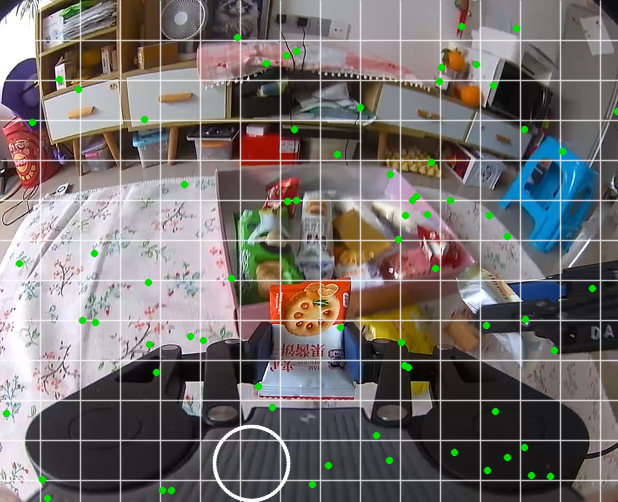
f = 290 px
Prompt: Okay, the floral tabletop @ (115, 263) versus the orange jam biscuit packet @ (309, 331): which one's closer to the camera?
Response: The orange jam biscuit packet.

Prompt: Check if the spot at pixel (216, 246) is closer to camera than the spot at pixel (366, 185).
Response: Yes.

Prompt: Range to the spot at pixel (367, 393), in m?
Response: 0.208 m.

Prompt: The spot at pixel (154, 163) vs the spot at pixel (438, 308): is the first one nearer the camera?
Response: No.

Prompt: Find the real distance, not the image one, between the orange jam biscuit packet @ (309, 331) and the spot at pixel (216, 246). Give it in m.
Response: 0.184 m.

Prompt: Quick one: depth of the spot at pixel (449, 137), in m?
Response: 1.074 m.

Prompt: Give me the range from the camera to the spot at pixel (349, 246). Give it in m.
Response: 0.278 m.

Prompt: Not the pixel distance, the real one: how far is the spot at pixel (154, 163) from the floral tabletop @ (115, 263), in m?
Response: 0.924 m.

